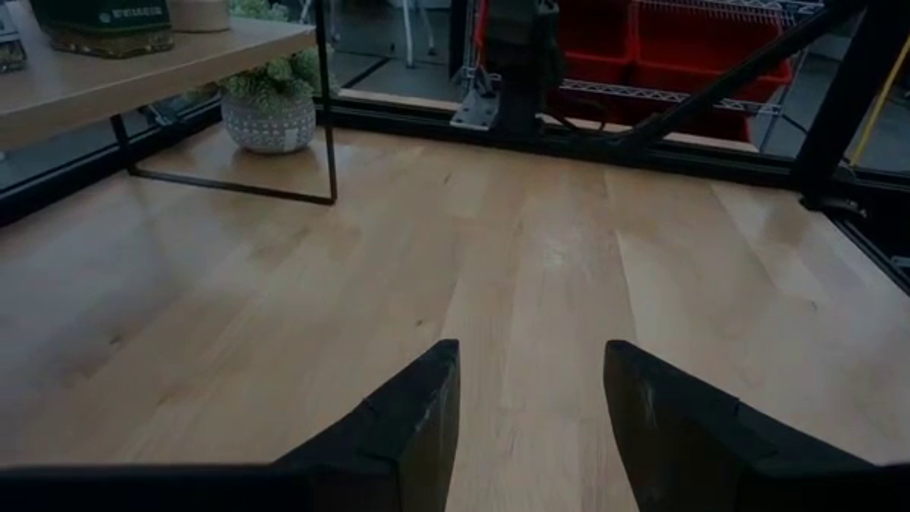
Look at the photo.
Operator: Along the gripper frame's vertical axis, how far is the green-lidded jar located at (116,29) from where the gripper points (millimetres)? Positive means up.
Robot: 87
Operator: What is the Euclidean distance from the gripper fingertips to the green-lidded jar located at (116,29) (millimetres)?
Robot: 255
